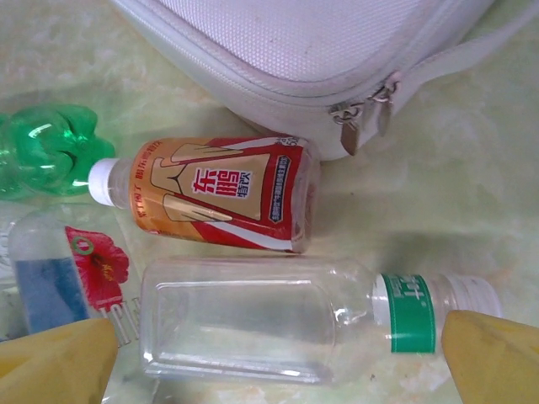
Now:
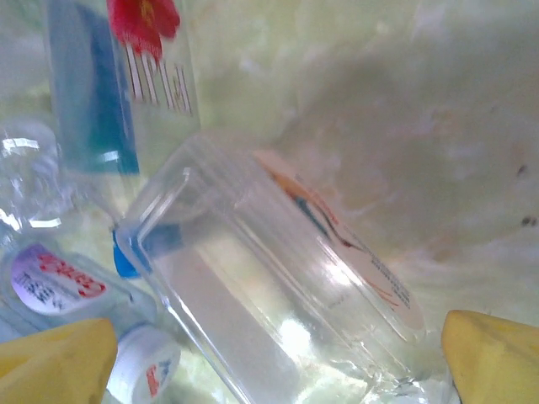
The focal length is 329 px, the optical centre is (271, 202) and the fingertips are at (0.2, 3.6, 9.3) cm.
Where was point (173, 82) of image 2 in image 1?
[134, 313]
